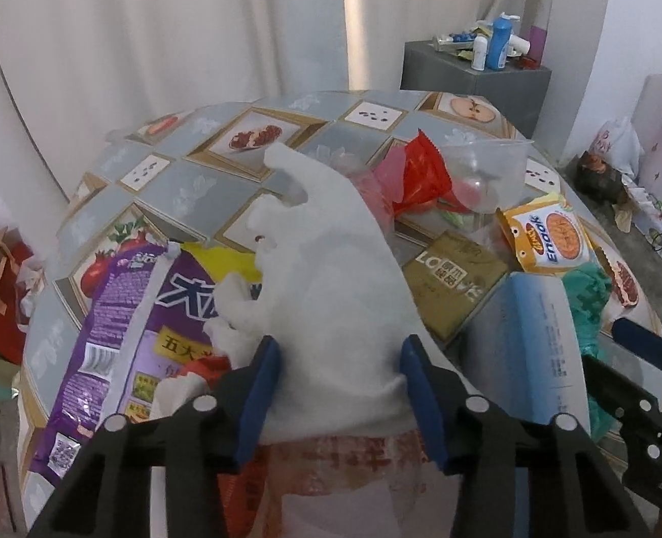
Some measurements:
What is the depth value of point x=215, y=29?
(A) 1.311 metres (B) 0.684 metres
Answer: B
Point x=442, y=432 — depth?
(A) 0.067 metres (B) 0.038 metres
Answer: A
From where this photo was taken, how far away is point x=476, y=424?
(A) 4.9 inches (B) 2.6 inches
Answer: B
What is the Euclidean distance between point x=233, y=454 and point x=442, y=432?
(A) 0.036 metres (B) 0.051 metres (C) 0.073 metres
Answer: B
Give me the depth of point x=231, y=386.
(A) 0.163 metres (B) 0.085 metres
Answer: B
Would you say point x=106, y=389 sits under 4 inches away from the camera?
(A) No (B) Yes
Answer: A
